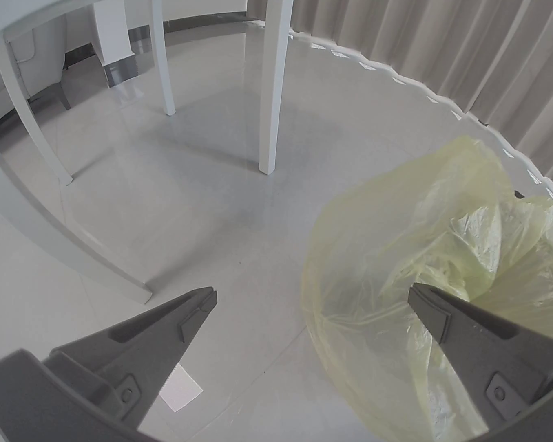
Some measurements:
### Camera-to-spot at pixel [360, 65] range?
93.8cm.

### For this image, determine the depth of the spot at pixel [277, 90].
29.3cm.

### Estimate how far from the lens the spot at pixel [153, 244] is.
35.6cm.

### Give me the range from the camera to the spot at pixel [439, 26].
58.2cm.

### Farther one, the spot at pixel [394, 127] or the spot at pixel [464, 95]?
The spot at pixel [464, 95].

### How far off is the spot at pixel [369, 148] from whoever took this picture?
53.0cm.

